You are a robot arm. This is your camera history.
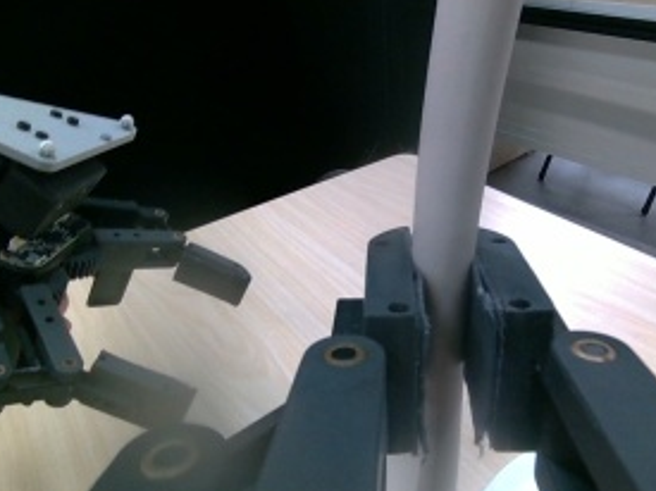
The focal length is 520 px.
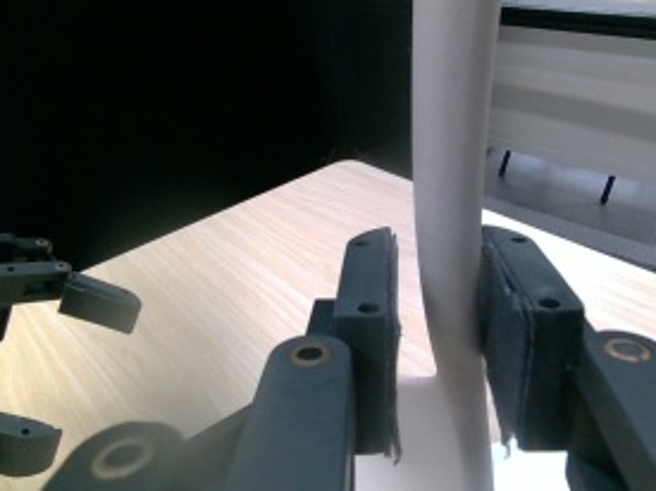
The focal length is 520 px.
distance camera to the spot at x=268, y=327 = 428 millimeters
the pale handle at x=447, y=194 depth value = 80 millimeters
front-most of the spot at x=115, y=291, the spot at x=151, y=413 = The spot at x=115, y=291
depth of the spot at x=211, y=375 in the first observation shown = 393 millimeters
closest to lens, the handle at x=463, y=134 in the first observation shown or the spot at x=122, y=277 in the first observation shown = The handle at x=463, y=134 in the first observation shown
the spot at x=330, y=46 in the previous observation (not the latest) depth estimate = 1132 millimeters
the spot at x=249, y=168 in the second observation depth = 1184 millimeters
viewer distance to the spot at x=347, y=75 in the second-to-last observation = 1188 millimeters
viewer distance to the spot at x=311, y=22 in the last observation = 1186 millimeters
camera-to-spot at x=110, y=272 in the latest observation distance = 537 millimeters
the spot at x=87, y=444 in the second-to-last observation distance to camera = 355 millimeters
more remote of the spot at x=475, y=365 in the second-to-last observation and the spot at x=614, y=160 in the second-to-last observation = The spot at x=614, y=160 in the second-to-last observation
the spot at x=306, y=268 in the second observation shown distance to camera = 494 millimeters
